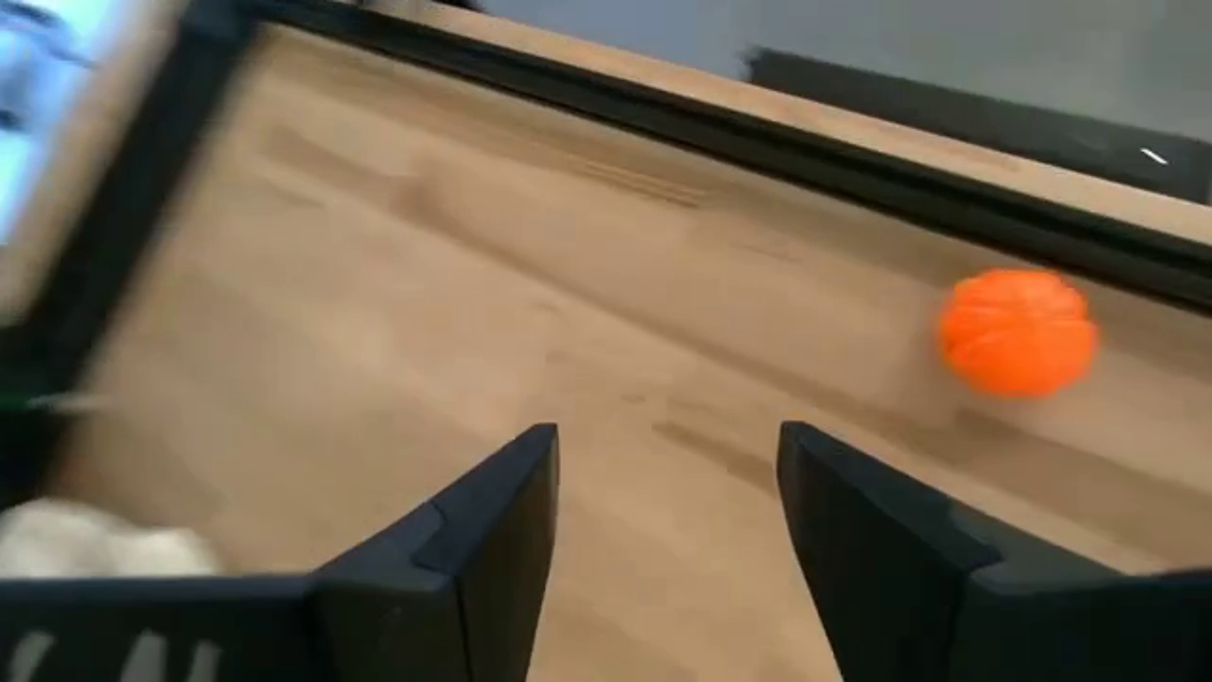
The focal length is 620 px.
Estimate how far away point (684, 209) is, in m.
0.325
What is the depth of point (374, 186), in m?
0.395
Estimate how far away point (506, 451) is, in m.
0.091
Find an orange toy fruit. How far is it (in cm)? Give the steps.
Position in the image: (1015, 328)
Endpoints: (1018, 271), (1018, 394)
Size in pixels = 394 - 271 = 123 px
True size: about 4.9 cm
Depth = focal length * true size / size in pixels = 620 * 4.9 / 123 = 24.7 cm
